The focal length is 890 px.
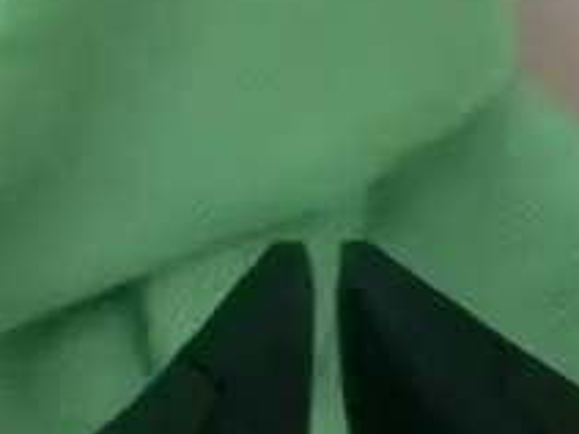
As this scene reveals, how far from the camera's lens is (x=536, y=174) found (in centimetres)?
17.5

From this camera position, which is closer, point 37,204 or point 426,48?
point 37,204

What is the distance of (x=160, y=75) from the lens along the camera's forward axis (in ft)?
0.484

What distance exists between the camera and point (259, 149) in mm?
154

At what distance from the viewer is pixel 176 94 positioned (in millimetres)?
149

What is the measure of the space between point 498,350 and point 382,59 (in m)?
0.091

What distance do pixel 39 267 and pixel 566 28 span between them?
132mm

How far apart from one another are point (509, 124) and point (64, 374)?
0.321 ft

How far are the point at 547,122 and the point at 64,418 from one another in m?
0.109

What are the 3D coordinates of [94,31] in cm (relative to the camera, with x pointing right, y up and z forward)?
(-3.1, 2.9, 13.8)

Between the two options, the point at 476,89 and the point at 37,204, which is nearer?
the point at 37,204

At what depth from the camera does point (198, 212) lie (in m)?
0.152

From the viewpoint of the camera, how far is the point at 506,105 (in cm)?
18.1

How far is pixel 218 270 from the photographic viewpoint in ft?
0.522

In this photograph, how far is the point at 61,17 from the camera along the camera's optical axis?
133mm

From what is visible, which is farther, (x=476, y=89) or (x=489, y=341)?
(x=476, y=89)

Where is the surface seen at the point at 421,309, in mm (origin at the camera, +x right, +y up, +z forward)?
(12, -9, 86)

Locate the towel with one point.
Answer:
(278, 223)
